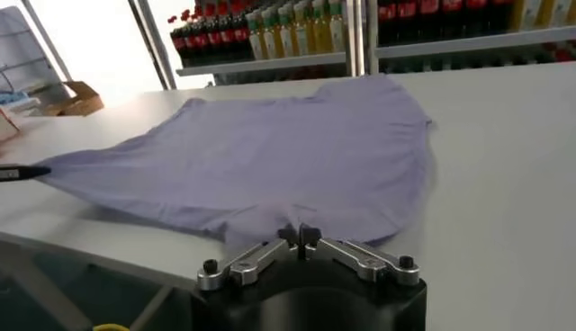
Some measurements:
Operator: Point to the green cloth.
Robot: There isn't a green cloth in this view.
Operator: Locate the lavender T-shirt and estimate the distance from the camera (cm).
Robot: 271,153, 48.0 centimeters
